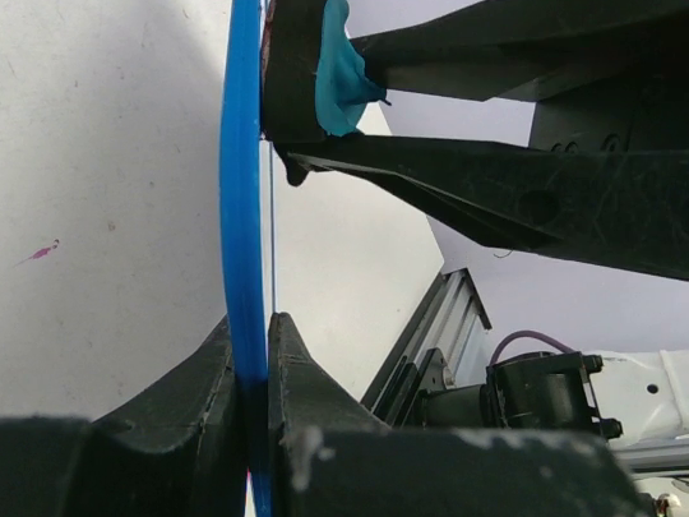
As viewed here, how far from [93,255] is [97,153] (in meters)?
0.057

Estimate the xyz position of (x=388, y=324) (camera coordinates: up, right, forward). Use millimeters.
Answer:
(-62, 39, 520)

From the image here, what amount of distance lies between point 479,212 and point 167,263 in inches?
7.35

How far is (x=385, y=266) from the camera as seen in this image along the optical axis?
1.813 feet

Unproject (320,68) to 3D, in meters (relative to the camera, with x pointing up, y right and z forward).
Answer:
(0.045, -0.006, 0.130)

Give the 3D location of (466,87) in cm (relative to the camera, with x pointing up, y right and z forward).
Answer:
(5.0, 3.5, 16.6)

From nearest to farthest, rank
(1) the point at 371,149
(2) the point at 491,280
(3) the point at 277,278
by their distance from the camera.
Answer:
(1) the point at 371,149, (3) the point at 277,278, (2) the point at 491,280

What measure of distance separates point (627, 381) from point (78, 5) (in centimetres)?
43.5

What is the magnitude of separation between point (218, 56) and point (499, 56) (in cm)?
30.7

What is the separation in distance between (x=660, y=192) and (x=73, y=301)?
0.220m

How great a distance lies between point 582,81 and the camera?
154mm

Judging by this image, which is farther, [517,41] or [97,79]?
[97,79]

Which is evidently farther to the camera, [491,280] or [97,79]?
[491,280]

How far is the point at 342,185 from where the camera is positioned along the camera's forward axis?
1.699 ft

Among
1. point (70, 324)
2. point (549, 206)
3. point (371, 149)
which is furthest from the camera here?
point (70, 324)

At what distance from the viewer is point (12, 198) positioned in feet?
0.725

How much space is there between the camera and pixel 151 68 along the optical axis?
0.328 m

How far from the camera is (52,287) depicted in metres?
0.226

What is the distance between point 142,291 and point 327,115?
17.4cm

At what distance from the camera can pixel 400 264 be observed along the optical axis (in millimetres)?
584

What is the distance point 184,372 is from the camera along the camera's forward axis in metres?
0.097

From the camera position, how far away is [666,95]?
0.133 m

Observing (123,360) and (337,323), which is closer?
(123,360)
